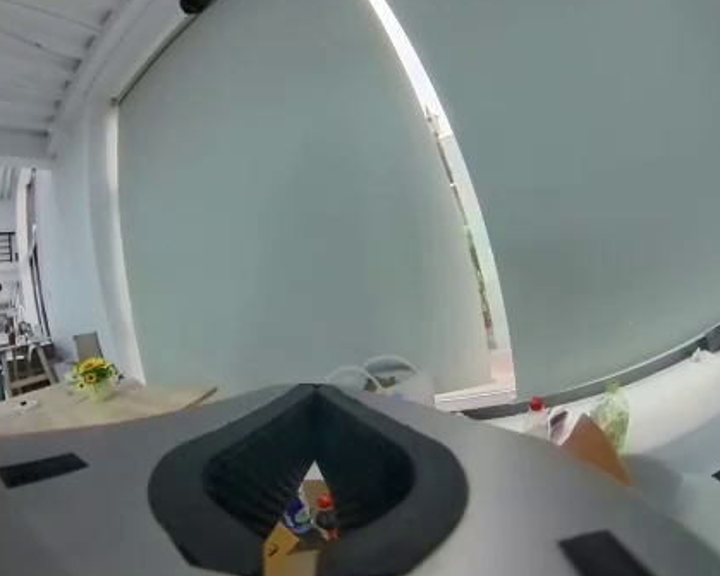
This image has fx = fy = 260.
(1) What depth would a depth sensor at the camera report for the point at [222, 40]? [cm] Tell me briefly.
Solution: Roughly 77.6 centimeters from the viewpoint.
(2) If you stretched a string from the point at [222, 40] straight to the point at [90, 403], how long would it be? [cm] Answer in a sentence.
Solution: It's about 171.6 centimeters.
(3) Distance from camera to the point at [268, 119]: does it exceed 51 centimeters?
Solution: Yes.
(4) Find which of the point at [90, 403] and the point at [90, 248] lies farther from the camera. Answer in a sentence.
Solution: The point at [90, 248] is further away.
